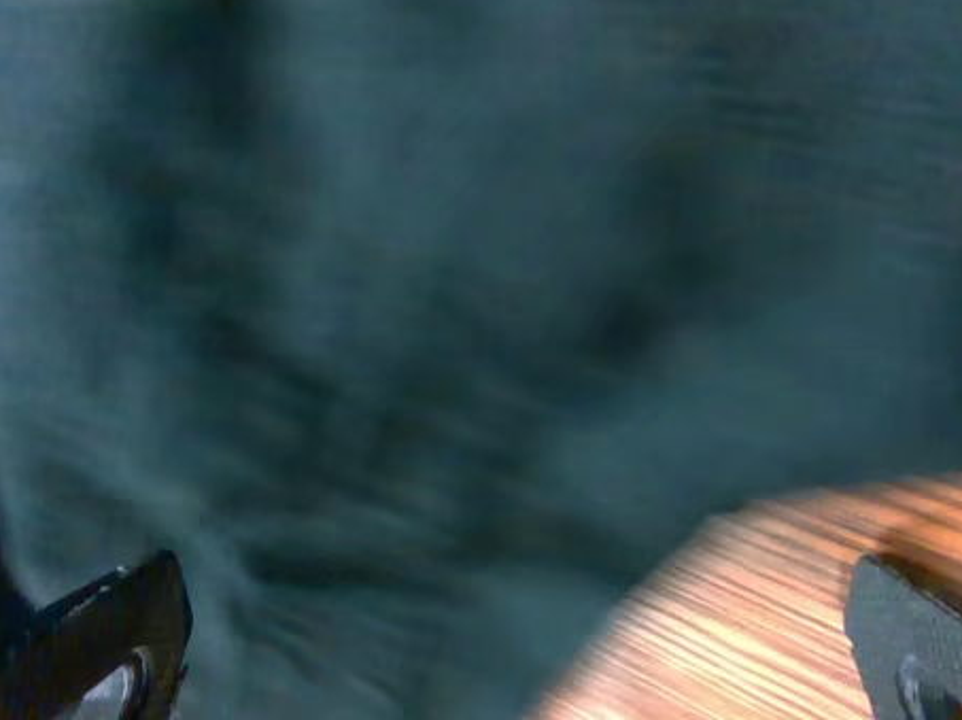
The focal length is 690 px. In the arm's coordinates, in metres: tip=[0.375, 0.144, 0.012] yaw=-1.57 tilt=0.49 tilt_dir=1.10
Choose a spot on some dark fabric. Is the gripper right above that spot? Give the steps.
Dark fabric: at (481, 260)
Where the gripper would land: (591, 518)
Gap right in the picture ≈ -0.018 m
Gap up in the picture ≈ 0.043 m
Picture right, in the arm's axes = (cos(yaw), sin(yaw)) = (cos(-1.57), sin(-1.57)) = (0.001, -1.000)
Picture up, in the arm's axes = (-sin(yaw), cos(yaw)) = (1.000, 0.001)
Move = gap right * picture right + gap up * picture up = -0.018 * (0.001, -1.000) + 0.043 * (1.000, 0.001) = (0.043, 0.018) m
New position = tip + move = (0.375, 0.144) + (0.043, 0.018) = (0.418, 0.162) m
Length of the move = sqrt(0.043^2 + 0.018^2) = 0.047 m
Lined up (within 0.02 m)? 0.047 >= 0.02, so no
